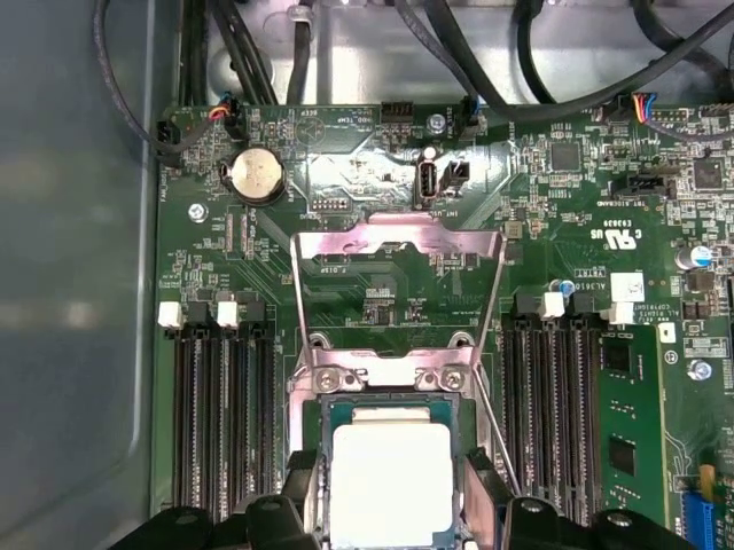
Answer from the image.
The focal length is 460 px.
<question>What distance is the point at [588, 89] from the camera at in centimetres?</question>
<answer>About 19.8cm</answer>
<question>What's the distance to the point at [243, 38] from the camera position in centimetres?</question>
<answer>About 19.2cm</answer>
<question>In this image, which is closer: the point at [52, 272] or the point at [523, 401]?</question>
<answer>The point at [52, 272]</answer>
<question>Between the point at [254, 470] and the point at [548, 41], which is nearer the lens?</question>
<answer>The point at [254, 470]</answer>
